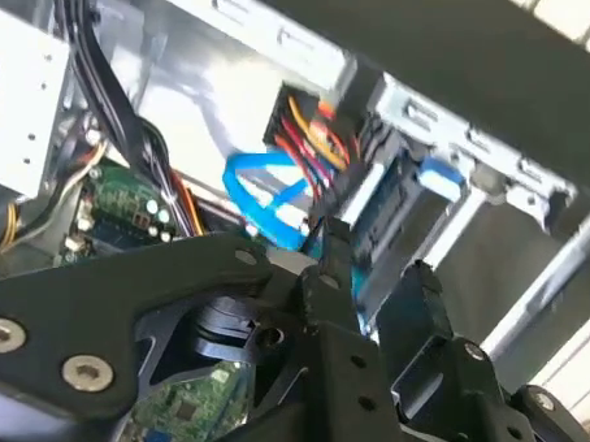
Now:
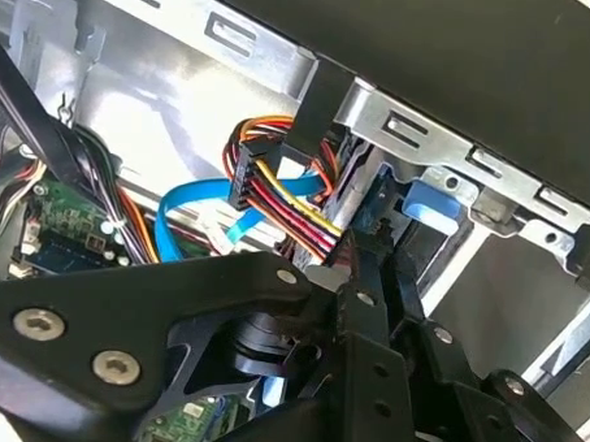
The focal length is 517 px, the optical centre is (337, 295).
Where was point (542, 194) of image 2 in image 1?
[522, 165]
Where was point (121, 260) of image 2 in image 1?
[163, 235]
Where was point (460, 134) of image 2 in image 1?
[463, 118]
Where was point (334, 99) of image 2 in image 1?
[366, 93]
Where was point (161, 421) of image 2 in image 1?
[190, 386]
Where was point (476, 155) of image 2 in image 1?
[472, 134]
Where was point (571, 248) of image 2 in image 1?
[546, 211]
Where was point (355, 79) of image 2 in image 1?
[383, 77]
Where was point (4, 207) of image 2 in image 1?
[62, 188]
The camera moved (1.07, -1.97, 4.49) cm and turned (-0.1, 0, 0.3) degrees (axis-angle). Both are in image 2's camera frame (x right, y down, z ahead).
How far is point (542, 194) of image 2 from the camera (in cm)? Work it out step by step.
Match in image 1: (522, 165)
Lens distortion: small
With the camera's turn undone = (522, 165) rotated by (0.1, 0, -0.3) degrees = (521, 163)
Parallax in y = 163 − 194 = -31 px
Pixels from centre = 163 − 295 = -132 px
Depth = (focal length × move down − pixels from centre × move ahead) / parallax = (517 × (-1.97) − (-132) × 4.49) / (-31) = (-1018.49 − (-592.68)) / (-31) = -425.81 / (-31) = 13.7 cm
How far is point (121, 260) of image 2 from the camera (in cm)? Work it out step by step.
Match in image 1: (163, 235)
Lens distortion: small
With the camera's turn undone = (163, 235) rotated by (0.1, 0, -0.3) degrees = (163, 235)
Parallax in x = 163 − 121 = 42 px
Pixels from centre = 163 − 337 = -174 px
Depth = (focal length × move right − pixels from centre × move ahead) / parallax = (517 × 1.07 − (-174) × 4.49) / 42 = (553.19 − (-781.26)) / 42 = 1334.45 / 42 = 31.8 cm
